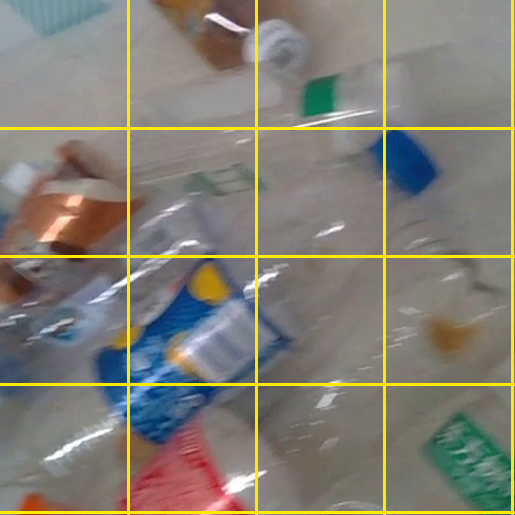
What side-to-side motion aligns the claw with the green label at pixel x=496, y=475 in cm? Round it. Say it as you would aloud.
right by seven centimetres
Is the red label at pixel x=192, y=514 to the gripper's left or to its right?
left
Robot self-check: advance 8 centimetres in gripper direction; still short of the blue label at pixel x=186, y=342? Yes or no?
yes
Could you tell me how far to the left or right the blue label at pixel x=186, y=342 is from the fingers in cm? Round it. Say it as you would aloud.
left by three centimetres
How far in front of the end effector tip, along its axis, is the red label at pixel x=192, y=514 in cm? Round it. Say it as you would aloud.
seven centimetres
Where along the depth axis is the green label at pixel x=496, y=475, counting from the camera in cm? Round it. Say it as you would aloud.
seventeen centimetres
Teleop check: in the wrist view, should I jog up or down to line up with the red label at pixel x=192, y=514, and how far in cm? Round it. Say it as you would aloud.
down by eleven centimetres
